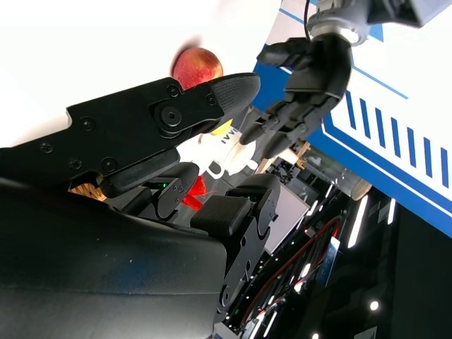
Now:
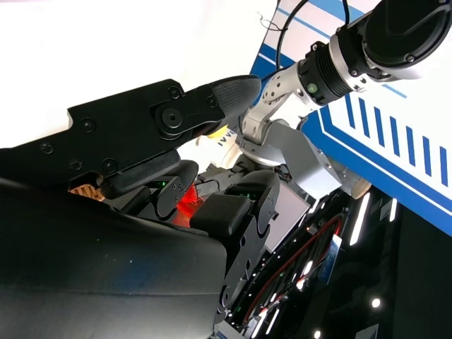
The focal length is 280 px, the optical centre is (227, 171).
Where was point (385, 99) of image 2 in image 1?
[386, 99]
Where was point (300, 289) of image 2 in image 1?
[298, 291]
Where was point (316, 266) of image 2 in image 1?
[313, 269]
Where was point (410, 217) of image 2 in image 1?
[409, 218]
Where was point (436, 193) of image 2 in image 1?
[437, 194]
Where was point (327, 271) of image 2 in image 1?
[325, 274]
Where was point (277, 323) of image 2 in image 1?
[274, 325]
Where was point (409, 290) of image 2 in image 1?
[407, 293]
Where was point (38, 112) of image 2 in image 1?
[40, 102]
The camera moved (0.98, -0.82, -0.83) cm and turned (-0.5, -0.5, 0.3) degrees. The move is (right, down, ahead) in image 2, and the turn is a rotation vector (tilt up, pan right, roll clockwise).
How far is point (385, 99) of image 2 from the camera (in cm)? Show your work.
In image 1: (386, 99)
Lens distortion: small
Corrected for the turn = (386, 99) rotated by (0.5, 0.5, -0.3) degrees = (389, 95)
Parallax in x = 389 − 385 = 4 px, too small to triangulate
Depth by eye ≈ 100.7 cm
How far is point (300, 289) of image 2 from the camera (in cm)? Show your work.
In image 1: (298, 291)
Lens distortion: small
Corrected for the turn = (298, 291) rotated by (0.5, 0.5, -0.3) degrees = (301, 288)
Parallax in x = 301 − 300 = 1 px, too small to triangulate
Depth by eye ≈ 486.0 cm
